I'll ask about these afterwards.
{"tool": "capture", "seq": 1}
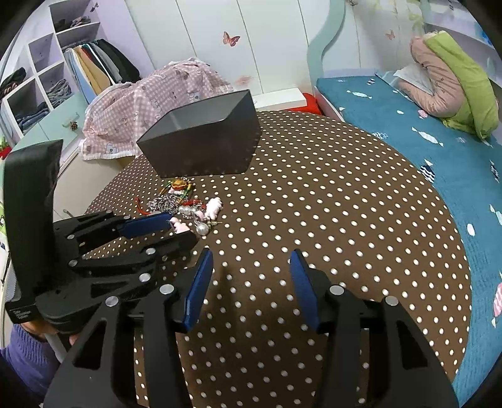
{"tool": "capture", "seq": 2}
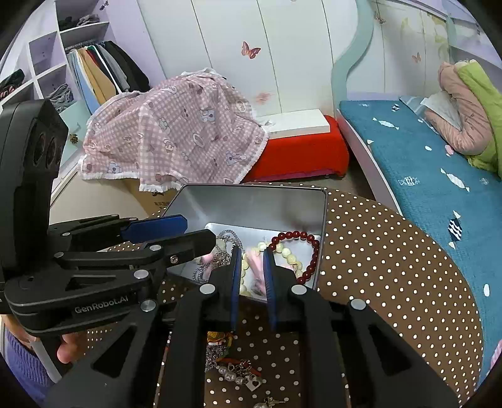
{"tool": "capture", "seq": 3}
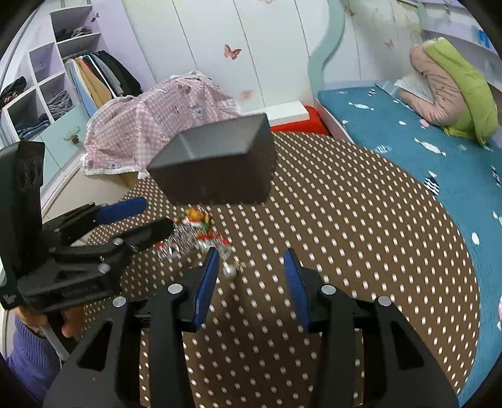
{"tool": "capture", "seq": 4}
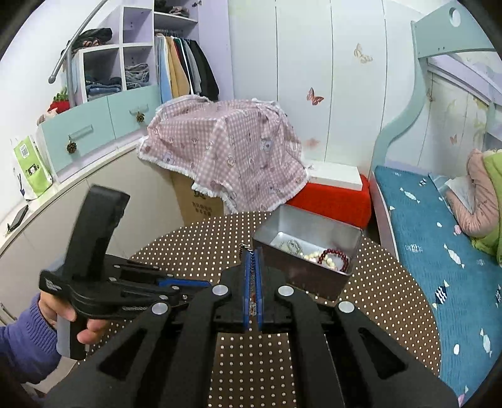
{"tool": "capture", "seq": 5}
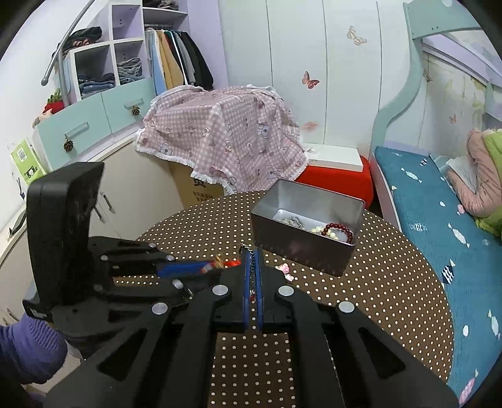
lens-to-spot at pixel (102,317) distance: 7.6 centimeters.
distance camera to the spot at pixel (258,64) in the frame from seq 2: 101.3 centimeters.
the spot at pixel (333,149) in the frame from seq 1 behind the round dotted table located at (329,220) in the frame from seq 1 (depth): 5.4 centimeters.
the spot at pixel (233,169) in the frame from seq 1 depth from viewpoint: 21.6 centimeters.
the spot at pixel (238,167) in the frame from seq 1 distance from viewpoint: 21.3 centimeters.
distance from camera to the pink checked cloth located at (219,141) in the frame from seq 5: 77.8 centimeters.
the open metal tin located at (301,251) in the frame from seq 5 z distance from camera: 24.2 centimeters.
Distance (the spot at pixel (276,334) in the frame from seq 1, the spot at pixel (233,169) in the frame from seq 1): 17.0 centimeters.
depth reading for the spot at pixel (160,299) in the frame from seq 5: 10.9 centimeters.
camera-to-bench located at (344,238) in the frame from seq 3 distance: 15.7 centimeters.
